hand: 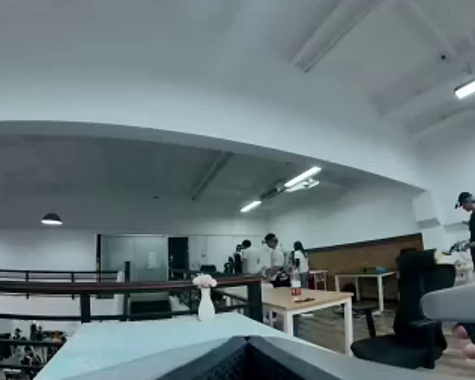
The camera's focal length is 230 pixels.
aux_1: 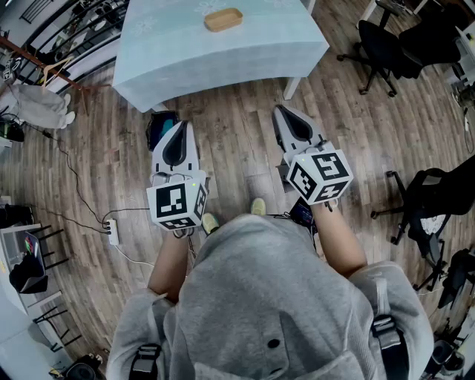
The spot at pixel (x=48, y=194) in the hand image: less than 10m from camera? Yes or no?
yes
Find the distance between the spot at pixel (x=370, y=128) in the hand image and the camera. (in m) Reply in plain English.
Looking through the camera, the spot at pixel (x=370, y=128) in the hand image is about 3.01m away.
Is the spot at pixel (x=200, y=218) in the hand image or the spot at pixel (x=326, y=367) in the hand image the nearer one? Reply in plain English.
Between the spot at pixel (x=200, y=218) in the hand image and the spot at pixel (x=326, y=367) in the hand image, the lens is nearest to the spot at pixel (x=326, y=367) in the hand image.
